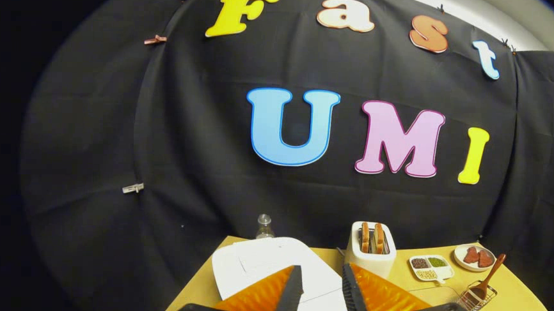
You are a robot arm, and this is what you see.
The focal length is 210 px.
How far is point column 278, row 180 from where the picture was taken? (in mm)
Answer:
734 mm
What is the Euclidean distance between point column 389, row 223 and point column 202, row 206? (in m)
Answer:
0.755 m
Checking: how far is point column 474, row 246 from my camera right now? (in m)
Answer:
0.474 m
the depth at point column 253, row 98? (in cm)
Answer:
72.6 cm
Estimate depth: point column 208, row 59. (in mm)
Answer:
738 mm
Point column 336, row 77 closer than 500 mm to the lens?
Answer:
no
